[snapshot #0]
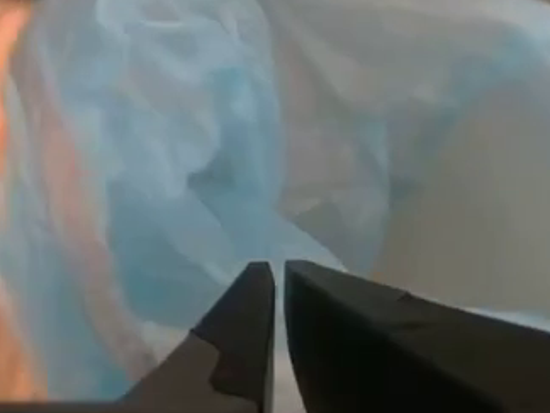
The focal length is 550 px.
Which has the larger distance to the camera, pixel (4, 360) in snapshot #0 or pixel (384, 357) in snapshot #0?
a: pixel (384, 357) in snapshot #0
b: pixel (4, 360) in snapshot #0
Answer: b
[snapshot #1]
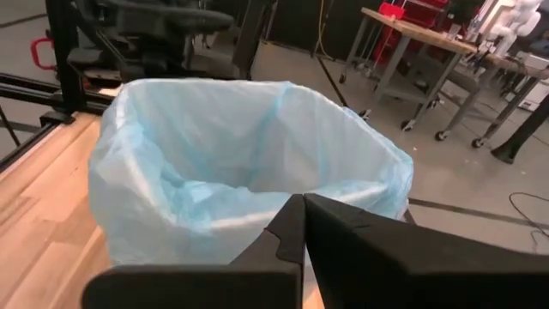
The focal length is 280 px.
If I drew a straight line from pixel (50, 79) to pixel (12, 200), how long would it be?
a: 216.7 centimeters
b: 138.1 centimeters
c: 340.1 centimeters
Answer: a
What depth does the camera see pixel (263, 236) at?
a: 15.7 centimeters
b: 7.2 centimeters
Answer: b
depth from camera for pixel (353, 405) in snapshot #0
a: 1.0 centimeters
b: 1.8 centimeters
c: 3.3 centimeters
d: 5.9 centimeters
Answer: d
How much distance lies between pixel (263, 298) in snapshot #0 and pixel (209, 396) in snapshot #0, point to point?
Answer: 2.9 centimeters
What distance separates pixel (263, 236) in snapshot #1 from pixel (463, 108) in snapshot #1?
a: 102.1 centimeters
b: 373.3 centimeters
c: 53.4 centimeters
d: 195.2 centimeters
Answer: b
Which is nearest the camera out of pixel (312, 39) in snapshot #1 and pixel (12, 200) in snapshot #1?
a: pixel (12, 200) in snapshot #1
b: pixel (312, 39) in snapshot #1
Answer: a
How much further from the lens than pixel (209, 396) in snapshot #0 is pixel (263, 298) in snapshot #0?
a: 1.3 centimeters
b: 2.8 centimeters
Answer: b
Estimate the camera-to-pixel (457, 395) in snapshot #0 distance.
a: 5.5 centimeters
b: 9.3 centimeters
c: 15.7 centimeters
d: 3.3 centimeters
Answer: a
